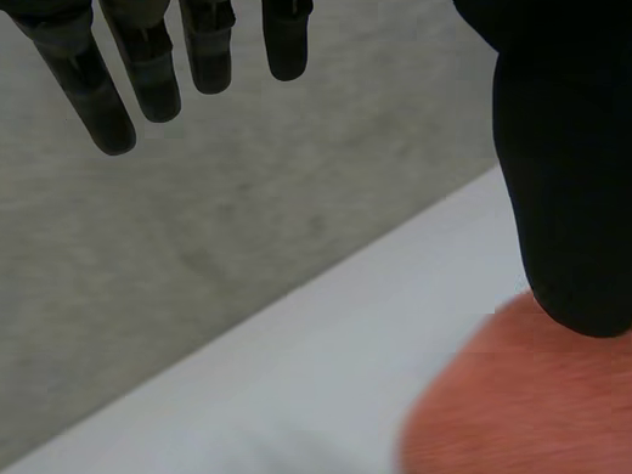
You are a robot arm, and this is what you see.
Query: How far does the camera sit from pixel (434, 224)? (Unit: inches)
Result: It's about 28.4 in away.
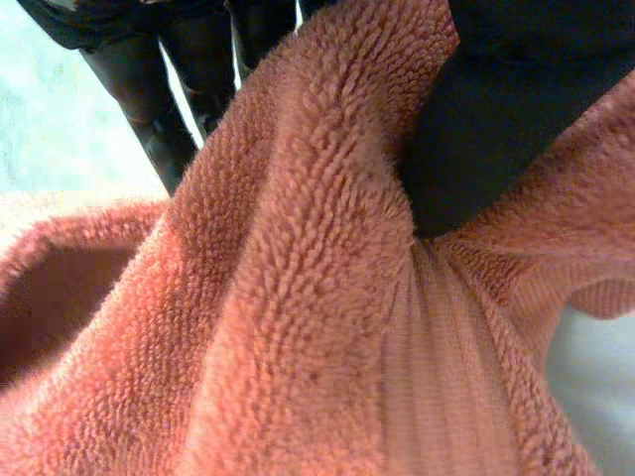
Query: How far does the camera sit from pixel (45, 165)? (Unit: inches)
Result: It's about 18.1 in away.
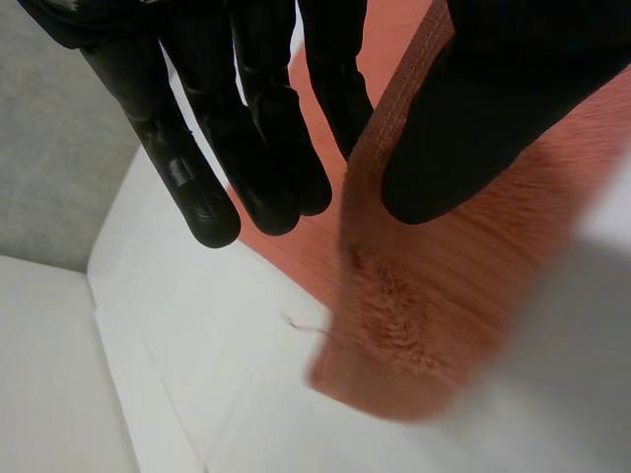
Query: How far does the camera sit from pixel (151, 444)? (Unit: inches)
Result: It's about 13.6 in away.
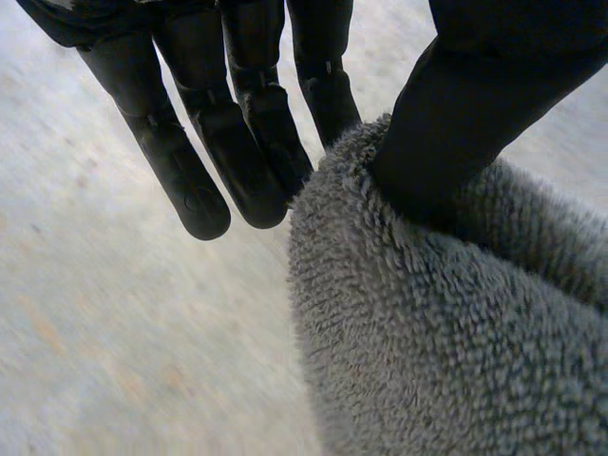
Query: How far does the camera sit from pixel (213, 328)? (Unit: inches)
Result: It's about 23.4 in away.
